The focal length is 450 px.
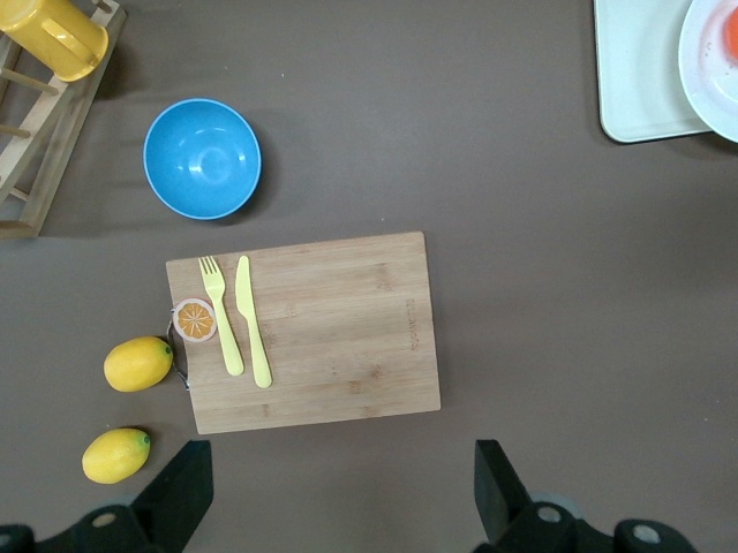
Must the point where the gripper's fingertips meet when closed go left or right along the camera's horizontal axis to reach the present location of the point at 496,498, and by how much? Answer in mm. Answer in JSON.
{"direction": "right", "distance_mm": 44}

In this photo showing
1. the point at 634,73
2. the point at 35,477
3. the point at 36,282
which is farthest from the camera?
the point at 35,477

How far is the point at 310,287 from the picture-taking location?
1.877 ft

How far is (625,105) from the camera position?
54.3 centimetres

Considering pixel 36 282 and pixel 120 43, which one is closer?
pixel 120 43

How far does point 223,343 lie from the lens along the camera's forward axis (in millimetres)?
577

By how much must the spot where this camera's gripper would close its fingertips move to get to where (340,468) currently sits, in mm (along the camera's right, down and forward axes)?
(-34, 198, 455)

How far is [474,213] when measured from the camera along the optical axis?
0.567m

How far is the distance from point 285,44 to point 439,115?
0.207 m

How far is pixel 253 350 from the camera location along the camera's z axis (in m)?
0.581

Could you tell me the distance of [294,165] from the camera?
1.841 ft

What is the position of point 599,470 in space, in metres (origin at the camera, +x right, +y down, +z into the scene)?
(0.315, 0.263, 0.616)

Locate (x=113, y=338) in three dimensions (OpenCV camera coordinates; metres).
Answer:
(-0.348, 0.076, 0.595)

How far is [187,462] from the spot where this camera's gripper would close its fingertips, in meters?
0.056

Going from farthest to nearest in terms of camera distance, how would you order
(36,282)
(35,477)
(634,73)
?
(35,477) → (36,282) → (634,73)

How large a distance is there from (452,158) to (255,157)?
241mm

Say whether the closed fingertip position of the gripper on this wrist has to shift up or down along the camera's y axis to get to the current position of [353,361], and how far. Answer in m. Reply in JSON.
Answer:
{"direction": "down", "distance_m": 0.042}

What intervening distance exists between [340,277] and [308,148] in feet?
0.546

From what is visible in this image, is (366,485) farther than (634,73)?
Yes

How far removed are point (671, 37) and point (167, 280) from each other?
2.278 ft

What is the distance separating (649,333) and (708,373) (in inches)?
3.95

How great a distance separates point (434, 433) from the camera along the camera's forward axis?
0.610 m

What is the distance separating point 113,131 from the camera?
55.6cm

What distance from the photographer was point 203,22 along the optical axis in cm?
53.7

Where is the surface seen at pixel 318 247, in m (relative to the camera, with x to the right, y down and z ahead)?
(-0.068, -0.043, 0.565)

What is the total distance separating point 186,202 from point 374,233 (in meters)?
0.233
